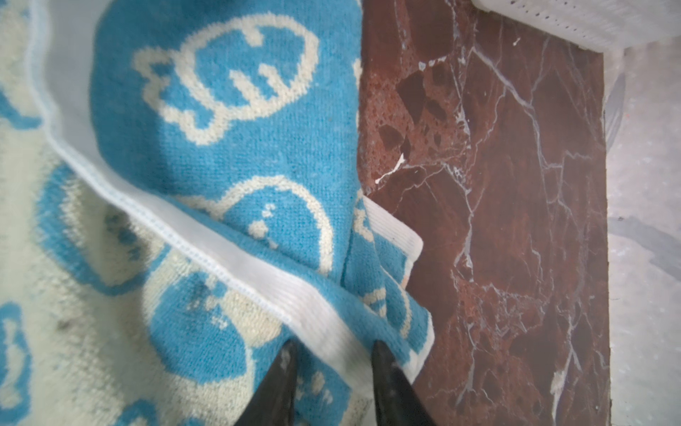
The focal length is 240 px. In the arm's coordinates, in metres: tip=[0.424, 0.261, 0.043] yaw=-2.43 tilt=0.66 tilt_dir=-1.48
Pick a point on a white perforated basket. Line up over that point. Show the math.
White perforated basket: pixel (604, 25)
Going straight down, the gripper lands at: (328, 351)
Offset right in the picture ≈ 0.233 m
Offset up in the picture ≈ 0.195 m
Picture right, in the arm's axes = (cos(yaw), sin(yaw)) = (cos(-2.43), sin(-2.43)) = (-0.757, -0.653)
Picture up, in the arm's axes = (-sin(yaw), cos(yaw)) = (0.653, -0.757)
Move = offset right × picture right + offset up × picture up = 0.233 × (-0.757, -0.653) + 0.195 × (0.653, -0.757) = (-0.049, -0.300) m
Target = tip + move = (0.424, 0.261) + (-0.049, -0.300) = (0.375, -0.039) m
Length of the move = √((-0.049)² + (-0.300)²) = 0.304 m
Lined up before moving (within 0.02 m)? 0.304 ≥ 0.02, so no
